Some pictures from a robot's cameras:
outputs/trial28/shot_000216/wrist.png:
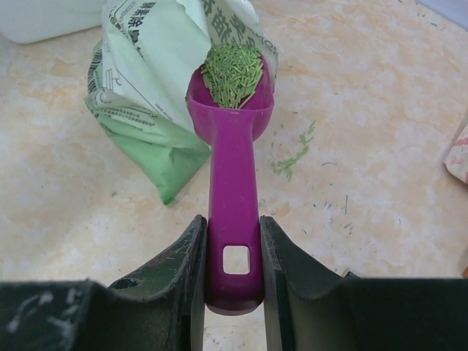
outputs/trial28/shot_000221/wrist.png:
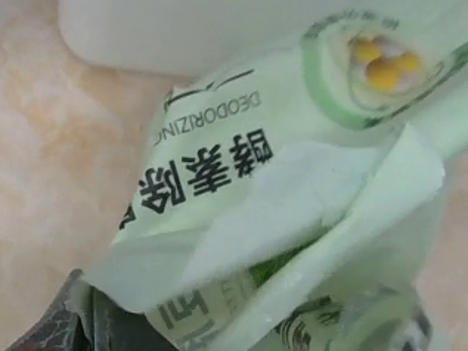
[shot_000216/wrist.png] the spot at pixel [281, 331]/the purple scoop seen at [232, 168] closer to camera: The spot at pixel [281, 331].
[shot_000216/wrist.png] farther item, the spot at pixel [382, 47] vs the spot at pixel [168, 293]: The spot at pixel [382, 47].
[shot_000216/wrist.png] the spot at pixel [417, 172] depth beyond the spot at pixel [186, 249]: 0.290 m.
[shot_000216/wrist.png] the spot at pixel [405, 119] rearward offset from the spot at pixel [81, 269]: 0.080 m.
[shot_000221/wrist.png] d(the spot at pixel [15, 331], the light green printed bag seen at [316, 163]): 0.217 m.
